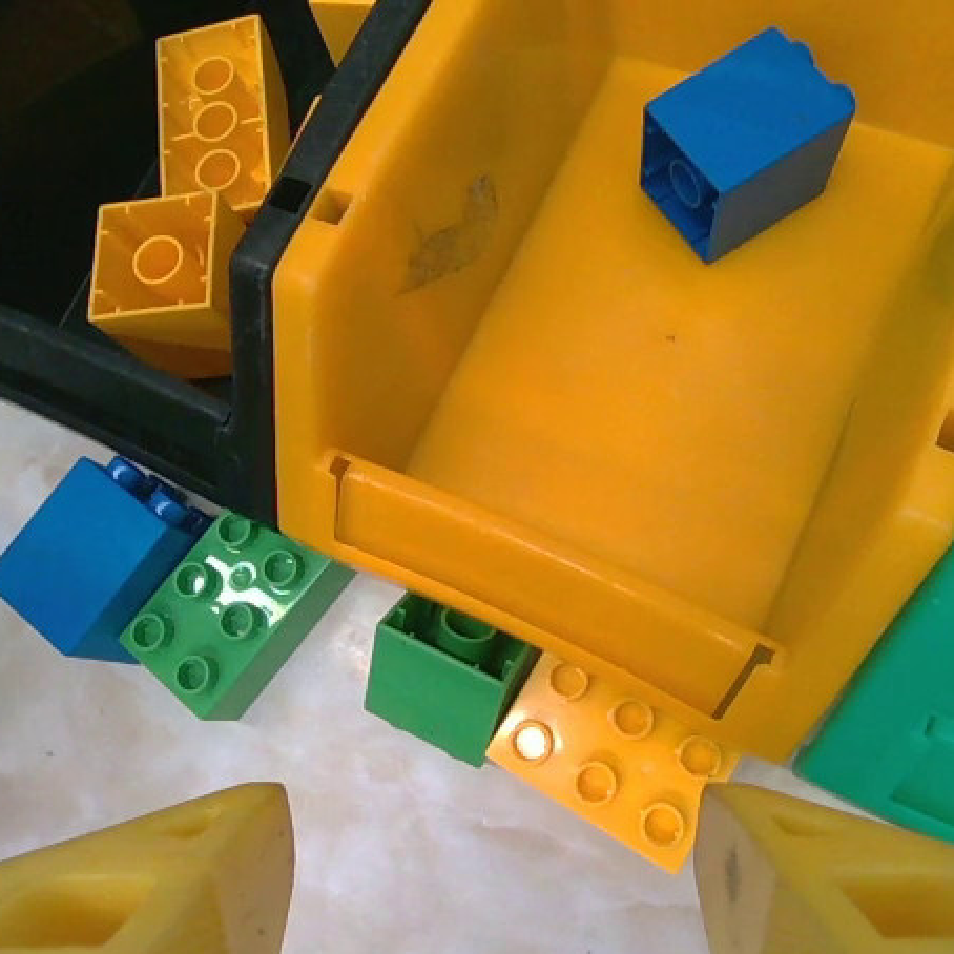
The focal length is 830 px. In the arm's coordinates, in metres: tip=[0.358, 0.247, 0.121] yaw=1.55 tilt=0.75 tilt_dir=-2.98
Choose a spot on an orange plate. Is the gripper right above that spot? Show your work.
Orange plate: pixel (627, 765)
Where the gripper would land: (562, 791)
Error right in the picture ~ 0.014 m
Error up in the picture ~ 0.005 m
Picture right, in the arm's axes = (cos(yaw), sin(yaw)) = (cos(1.55), sin(1.55)) = (0.021, 1.000)
Picture up, in the arm's axes = (-sin(yaw), cos(yaw)) = (-1.000, 0.021)
Move = error right * picture right + error up * picture up = 0.014 * (0.021, 1.000) + 0.005 * (-1.000, 0.021) = (-0.005, 0.014) m
New position = tip + move = (0.358, 0.247) + (-0.005, 0.014) = (0.353, 0.261) m
Distance to move = sqrt((-0.005)**2 + 0.014**2) = 0.015 m
Lined up (within 0.02 m)? 0.015 < 0.02, so yes
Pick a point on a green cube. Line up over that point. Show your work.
Green cube: pixel (450, 673)
Where the gripper would land: (562, 791)
Error right in the picture ~ -0.023 m
Error up in the picture ~ 0.026 m
Picture right, in the arm's axes = (cos(yaw), sin(yaw)) = (cos(1.55), sin(1.55)) = (0.021, 1.000)
Picture up, in the arm's axes = (-sin(yaw), cos(yaw)) = (-1.000, 0.021)
Move = error right * picture right + error up * picture up = -0.023 * (0.021, 1.000) + 0.026 * (-1.000, 0.021) = (-0.026, -0.022) m
New position = tip + move = (0.358, 0.247) + (-0.026, -0.022) = (0.332, 0.225) m
Distance to move = sqrt((-0.026)**2 + (-0.022)**2) = 0.034 m
Already lined up (within 0.02 m)? 0.034 >= 0.02, so no
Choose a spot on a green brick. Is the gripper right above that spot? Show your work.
Green brick: pixel (227, 610)
Where the gripper would land: (562, 791)
Error right in the picture ~ -0.078 m
Error up in the picture ~ 0.041 m
Picture right, in the arm's axes = (cos(yaw), sin(yaw)) = (cos(1.55), sin(1.55)) = (0.021, 1.000)
Picture up, in the arm's axes = (-sin(yaw), cos(yaw)) = (-1.000, 0.021)
Move = error right * picture right + error up * picture up = -0.078 * (0.021, 1.000) + 0.041 * (-1.000, 0.021) = (-0.043, -0.077) m
New position = tip + move = (0.358, 0.247) + (-0.043, -0.077) = (0.315, 0.170) m
Distance to move = sqrt((-0.043)**2 + (-0.077)**2) = 0.088 m
Lined up (within 0.02 m)? 0.088 >= 0.02, so no
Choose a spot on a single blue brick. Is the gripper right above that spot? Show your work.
Single blue brick: pixel (747, 137)
Where the gripper would land: (562, 791)
Error right in the picture ~ 0.050 m
Error up in the picture ~ 0.146 m
Picture right, in the arm's axes = (cos(yaw), sin(yaw)) = (cos(1.55), sin(1.55)) = (0.021, 1.000)
Picture up, in the arm's axes = (-sin(yaw), cos(yaw)) = (-1.000, 0.021)
Move = error right * picture right + error up * picture up = 0.050 * (0.021, 1.000) + 0.146 * (-1.000, 0.021) = (-0.145, 0.053) m
New position = tip + move = (0.358, 0.247) + (-0.145, 0.053) = (0.213, 0.300) m
Distance to move = sqrt((-0.145)**2 + 0.053**2) = 0.154 m
Lined up (within 0.02 m)? 0.154 >= 0.02, so no
